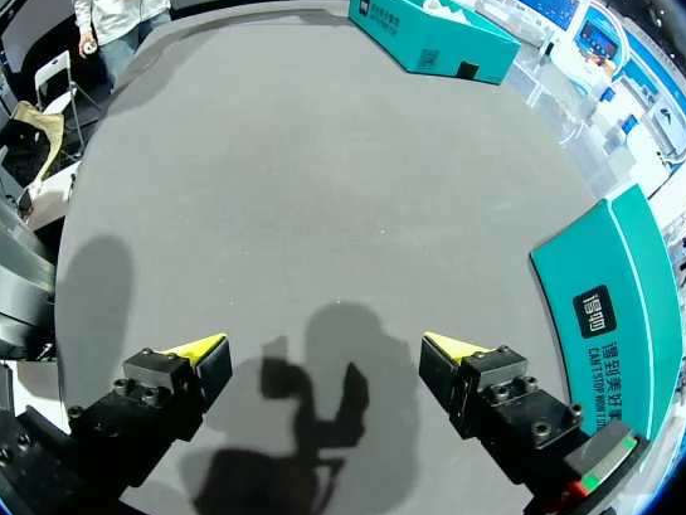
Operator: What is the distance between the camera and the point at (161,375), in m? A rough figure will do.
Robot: The point at (161,375) sits about 0.06m away.
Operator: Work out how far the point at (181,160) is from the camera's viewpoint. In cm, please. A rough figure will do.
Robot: I'd estimate 28cm.
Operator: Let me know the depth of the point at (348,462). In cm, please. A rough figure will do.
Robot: 19cm from the camera.
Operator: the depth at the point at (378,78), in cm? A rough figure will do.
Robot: 40cm or so.
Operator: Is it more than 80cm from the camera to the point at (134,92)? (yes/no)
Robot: no
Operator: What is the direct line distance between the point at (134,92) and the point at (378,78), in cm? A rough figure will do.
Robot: Around 48cm, point to point.
